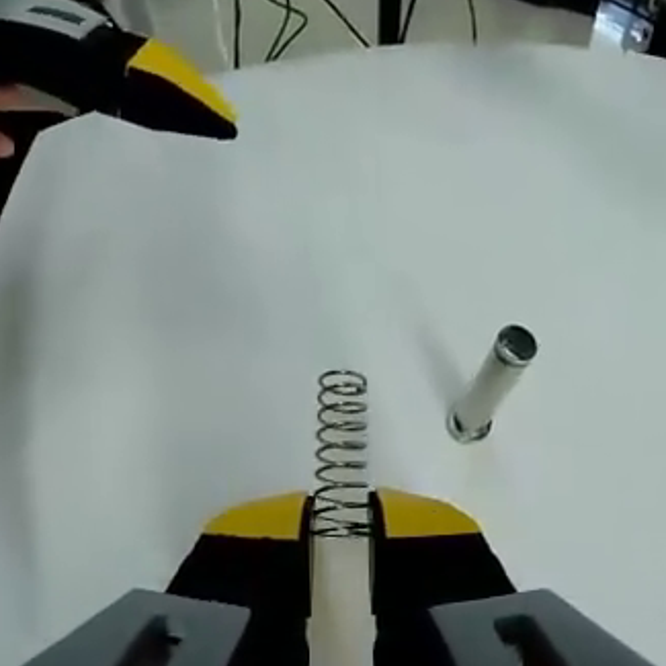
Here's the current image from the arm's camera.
- Could you tell me the width of the spring in mm?
- 18 mm
- At what distance from the camera does the pin appear in mm?
- 115 mm
- What depth would a depth sensor at the camera report for the spring in mm?
- 155 mm
- How far would I have to move to get from the spring located at column 339, row 425 to the pin located at column 494, row 382 in a straight line in mm?
- 63 mm
